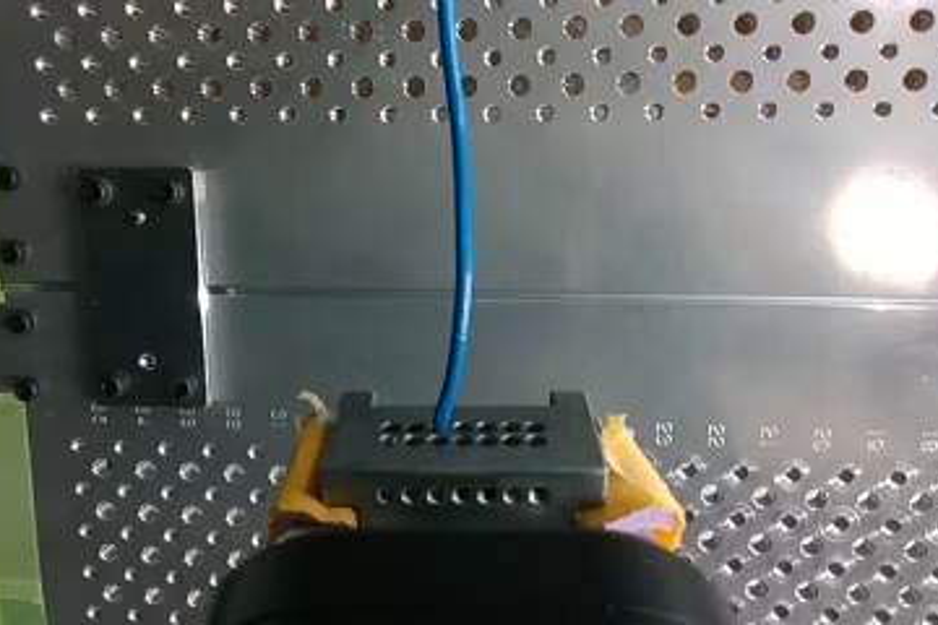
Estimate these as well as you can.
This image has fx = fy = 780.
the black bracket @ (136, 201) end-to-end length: 0.097 meters.
